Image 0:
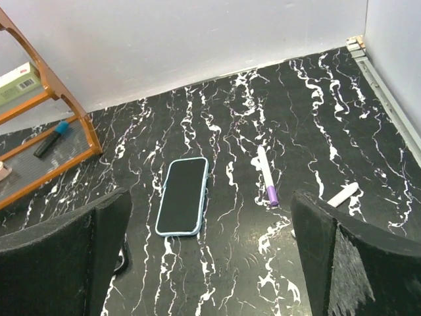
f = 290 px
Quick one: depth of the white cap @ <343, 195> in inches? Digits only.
16.1
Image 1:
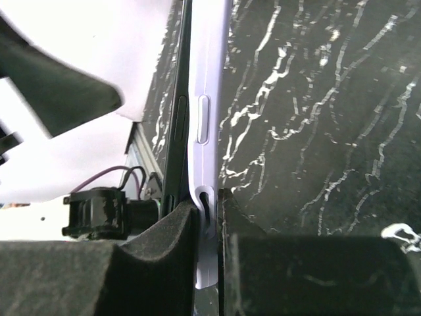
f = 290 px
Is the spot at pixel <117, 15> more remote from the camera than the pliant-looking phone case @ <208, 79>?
yep
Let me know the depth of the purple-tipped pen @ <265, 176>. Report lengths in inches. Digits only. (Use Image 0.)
18.5
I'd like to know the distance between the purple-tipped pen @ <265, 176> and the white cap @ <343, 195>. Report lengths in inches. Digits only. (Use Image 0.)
4.8
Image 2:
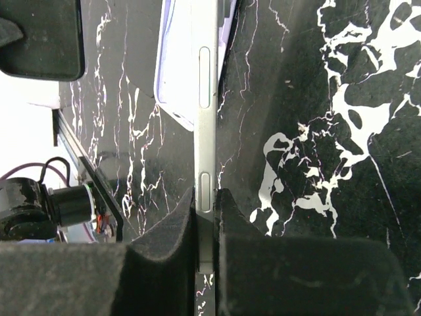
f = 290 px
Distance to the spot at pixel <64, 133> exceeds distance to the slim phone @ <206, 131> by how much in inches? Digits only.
21.1
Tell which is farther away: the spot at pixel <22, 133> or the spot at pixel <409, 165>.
spot at pixel <22, 133>
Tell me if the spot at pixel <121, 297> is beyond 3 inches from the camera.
nope
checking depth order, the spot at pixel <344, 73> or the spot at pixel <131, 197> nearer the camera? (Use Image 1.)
spot at pixel <344, 73>
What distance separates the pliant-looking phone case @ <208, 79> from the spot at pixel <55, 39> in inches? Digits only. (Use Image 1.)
22.4
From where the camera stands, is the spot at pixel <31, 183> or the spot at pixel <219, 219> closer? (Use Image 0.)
spot at pixel <219, 219>
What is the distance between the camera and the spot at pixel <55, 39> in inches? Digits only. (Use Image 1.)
21.7
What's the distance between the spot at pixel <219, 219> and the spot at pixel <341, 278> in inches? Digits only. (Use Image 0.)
14.7
